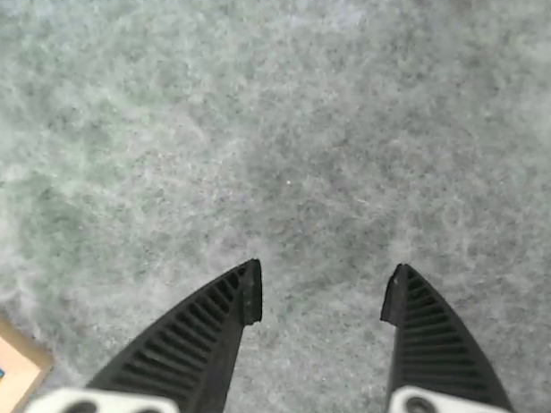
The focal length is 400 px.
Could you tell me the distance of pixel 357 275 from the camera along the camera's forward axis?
138 mm

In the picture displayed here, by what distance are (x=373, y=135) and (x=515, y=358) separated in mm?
90

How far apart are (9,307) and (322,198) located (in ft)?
0.397

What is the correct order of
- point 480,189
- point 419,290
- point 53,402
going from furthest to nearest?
point 480,189 → point 419,290 → point 53,402

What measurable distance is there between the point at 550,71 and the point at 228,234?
0.120m

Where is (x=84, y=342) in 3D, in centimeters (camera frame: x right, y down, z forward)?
(-6.9, 4.9, 14.8)

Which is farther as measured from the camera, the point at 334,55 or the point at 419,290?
the point at 334,55

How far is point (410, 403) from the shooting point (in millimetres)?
73

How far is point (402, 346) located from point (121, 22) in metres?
0.136

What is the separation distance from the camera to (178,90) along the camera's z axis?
14.1cm

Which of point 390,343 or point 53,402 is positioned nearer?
point 53,402

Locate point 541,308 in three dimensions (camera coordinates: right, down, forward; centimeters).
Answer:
(8.9, 3.4, 13.3)

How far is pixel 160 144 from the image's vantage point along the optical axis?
0.143 metres

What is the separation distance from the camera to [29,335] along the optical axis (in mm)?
150

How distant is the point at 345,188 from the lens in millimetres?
137

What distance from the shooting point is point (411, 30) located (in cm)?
13.3

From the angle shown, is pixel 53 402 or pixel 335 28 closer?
pixel 53 402

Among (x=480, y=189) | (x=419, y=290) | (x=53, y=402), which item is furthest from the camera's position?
(x=480, y=189)

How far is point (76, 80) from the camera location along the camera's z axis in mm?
144

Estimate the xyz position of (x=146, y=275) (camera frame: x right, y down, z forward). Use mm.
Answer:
(-46, 25, 145)

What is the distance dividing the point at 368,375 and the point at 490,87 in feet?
0.346

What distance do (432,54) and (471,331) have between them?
0.309 ft

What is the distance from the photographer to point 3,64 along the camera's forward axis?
0.481 feet
